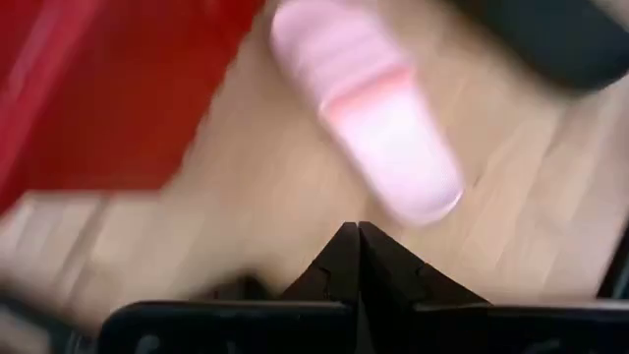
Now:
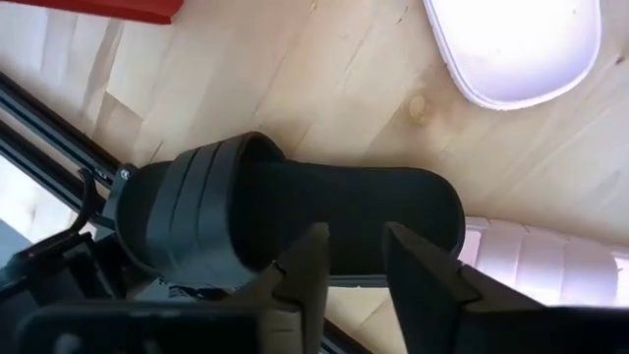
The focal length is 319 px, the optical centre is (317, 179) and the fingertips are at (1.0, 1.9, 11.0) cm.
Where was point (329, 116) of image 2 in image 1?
[301, 247]
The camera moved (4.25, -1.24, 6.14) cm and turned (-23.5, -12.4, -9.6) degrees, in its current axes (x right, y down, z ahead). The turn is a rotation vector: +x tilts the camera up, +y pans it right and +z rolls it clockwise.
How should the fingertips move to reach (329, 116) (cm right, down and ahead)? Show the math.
Match in image 1: (301, 247)
Lens distortion: small
Without the rotation = (301, 247) rotated by (23.5, 12.4, 9.6) degrees = (371, 117)
Parallax in x = 371 - 329 = 42 px
Pixels from centre = 371 - 317 = 54 px
Depth = (focal length * move right - pixels from centre * move ahead) / parallax = (319 * 4.25 - 54 * 6.14) / 42 = (1355.75 - 331.56) / 42 = 1024.19 / 42 = 24.4 cm
Right of the camera = (x - centre x) * depth / focal length = (329 - 317) * 24.4 / 319 = 0.9 cm
Down from the camera = (y - centre y) * depth / focal length = (116 - 179) * 24.4 / 319 = -4.8 cm
From the fingertips = (right, down, depth) - fingertips = (0.9, -4.8, 24.4) - (1.0, 1.9, 11.0) = (-0.1, -6.7, 13.4) cm
Between the fingers? no
